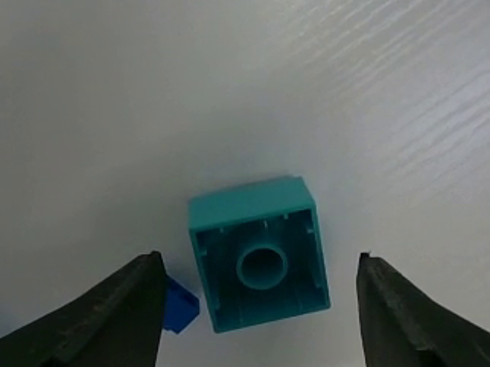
Prompt: The teal lego at (259, 255) — how far ahead of the fingertips along the approach axis?
Response: 6 millimetres.

Prompt: How far to the side of the end effector does the small blue lego at (181, 302) lie?
A. right 23 millimetres B. left 23 millimetres
Response: B

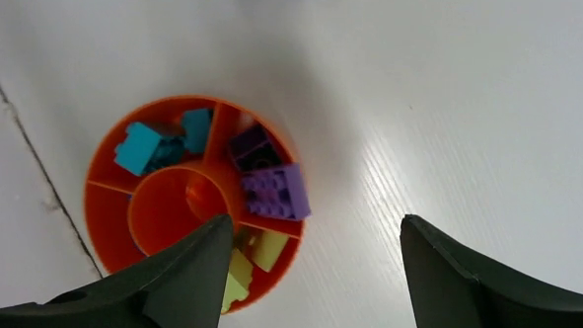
Prompt: The tray at (107, 219) — how far ahead of the fingertips along the approach axis?
A. 105 millimetres B. 159 millimetres C. 69 millimetres D. 241 millimetres
Response: C

Prompt: How far to the side of the end effector does the purple lego at (274, 192) lie?
A. right 26 millimetres B. left 26 millimetres
Response: B

